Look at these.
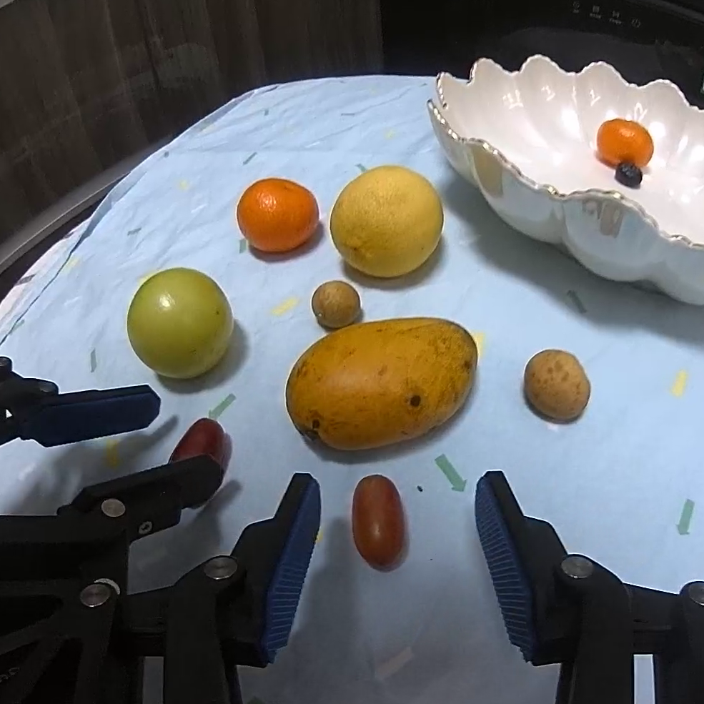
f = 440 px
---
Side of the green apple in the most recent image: left.
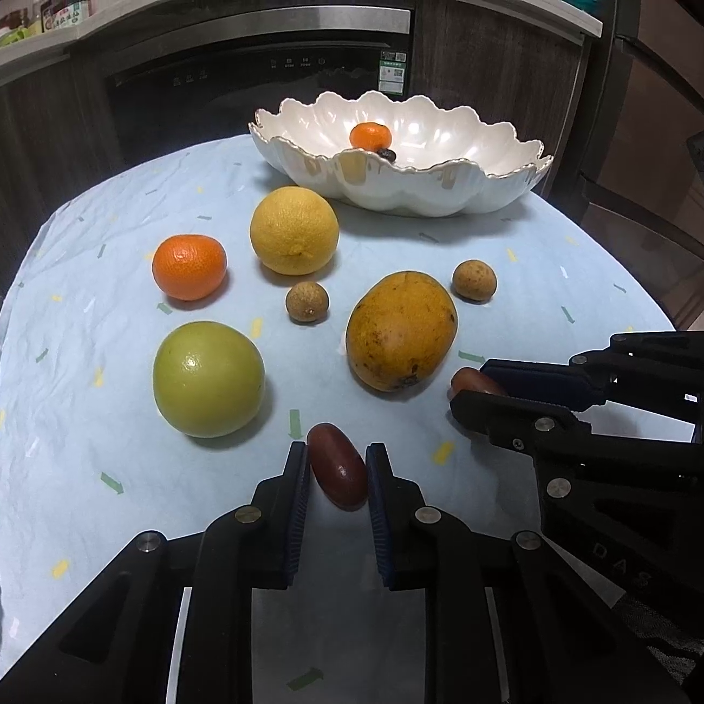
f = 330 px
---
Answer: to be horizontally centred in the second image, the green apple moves right.
